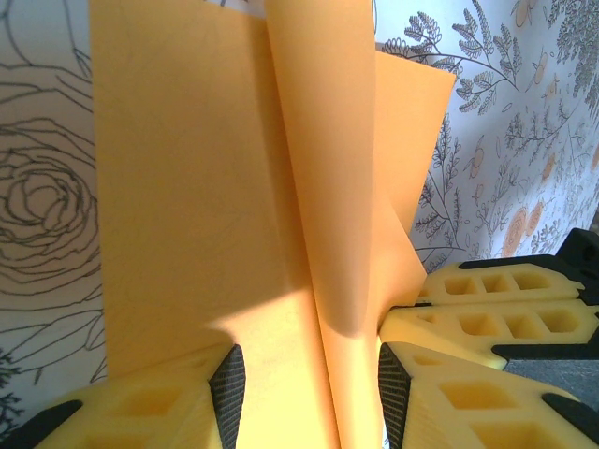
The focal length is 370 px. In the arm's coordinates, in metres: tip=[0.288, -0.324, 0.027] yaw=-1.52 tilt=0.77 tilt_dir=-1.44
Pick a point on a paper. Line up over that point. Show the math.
Paper: at (187, 187)
Going straight down, the gripper lands at: (276, 334)
Error right in the image ≈ -0.021 m
Error up in the image ≈ 0.048 m
Image right, in the arm's axes = (cos(yaw), sin(yaw)) = (cos(-1.52), sin(-1.52)) = (0.051, -0.999)
Image up, in the arm's axes = (-sin(yaw), cos(yaw)) = (0.999, 0.051)
Move = error right × image right + error up × image up = -0.021 × (0.051, -0.999) + 0.048 × (0.999, 0.051) = (0.047, 0.023) m
New position = tip + move = (0.288, -0.324) + (0.047, 0.023) = (0.335, -0.301) m
Length of the move = √(0.047² + 0.023²) = 0.052 m
Lined up already (within 0.02 m)? 0.052 ≥ 0.02, so no
